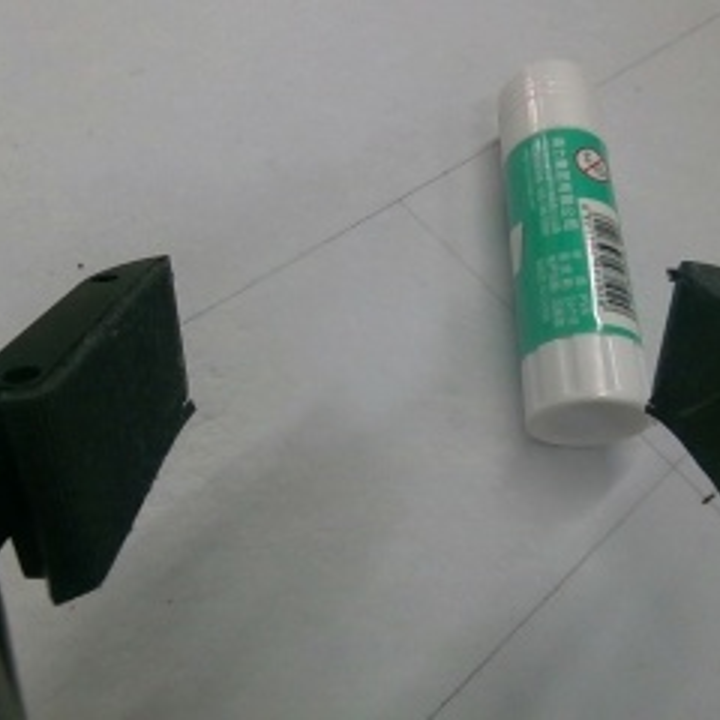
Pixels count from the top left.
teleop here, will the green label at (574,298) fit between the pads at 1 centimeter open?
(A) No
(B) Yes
(A)
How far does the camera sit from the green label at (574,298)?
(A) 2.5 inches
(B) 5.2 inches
(B)
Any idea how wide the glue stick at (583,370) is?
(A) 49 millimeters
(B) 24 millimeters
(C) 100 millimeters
(B)
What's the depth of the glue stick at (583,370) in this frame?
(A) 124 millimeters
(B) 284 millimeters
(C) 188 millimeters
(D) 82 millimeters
(A)
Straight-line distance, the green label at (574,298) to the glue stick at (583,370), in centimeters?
1.6 centimeters
